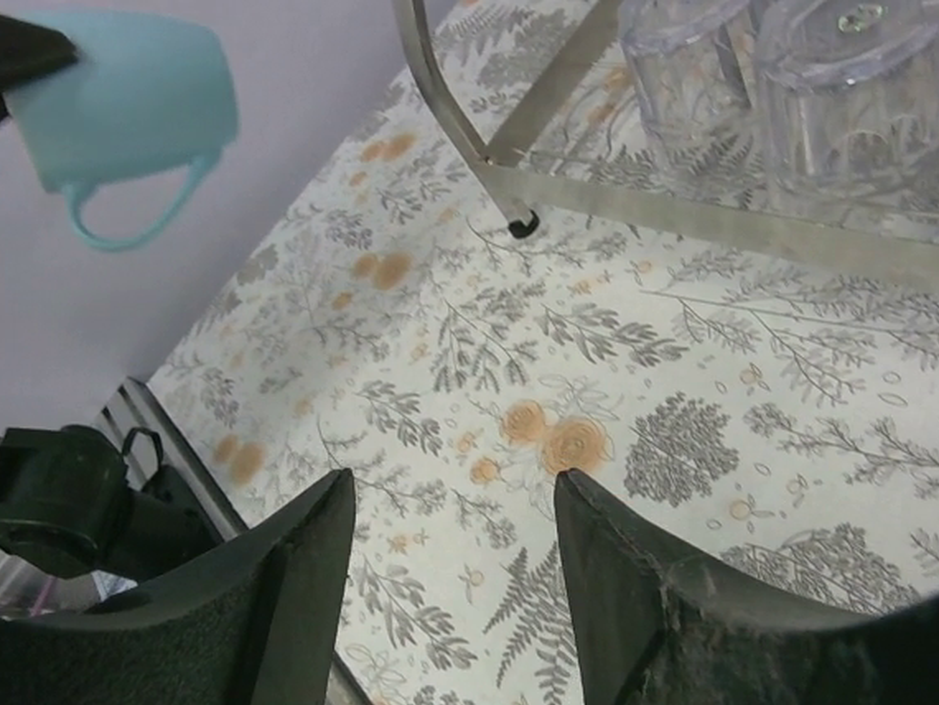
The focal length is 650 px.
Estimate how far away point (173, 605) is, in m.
0.072
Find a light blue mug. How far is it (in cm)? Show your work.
Position in the image: (147, 106)
Edges: (20, 130), (238, 130)
Apparent span = 238 - 20 = 218 px
Physical span ~ 10.1 cm
Distance from the camera = focal length * physical span / apparent span = 650 * 10.1 / 218 = 30.1 cm
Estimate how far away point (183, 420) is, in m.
0.621
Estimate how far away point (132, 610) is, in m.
0.070
